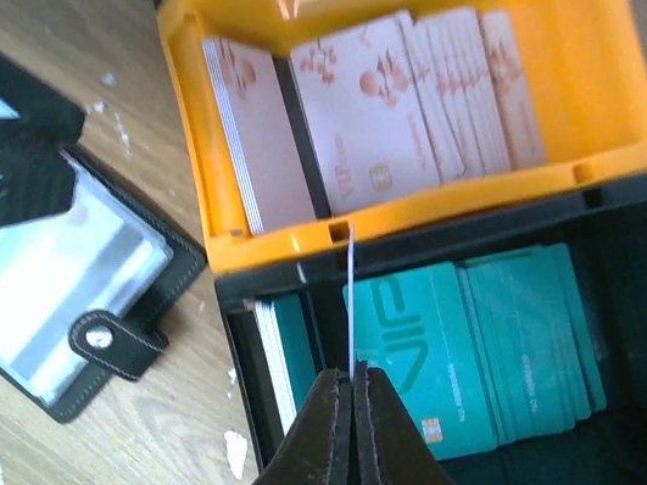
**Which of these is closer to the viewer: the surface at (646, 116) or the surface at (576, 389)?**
The surface at (646, 116).

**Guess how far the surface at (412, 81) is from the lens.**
About 0.225 m.

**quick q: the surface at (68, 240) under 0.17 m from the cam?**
No.

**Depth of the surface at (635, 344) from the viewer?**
About 0.205 m.

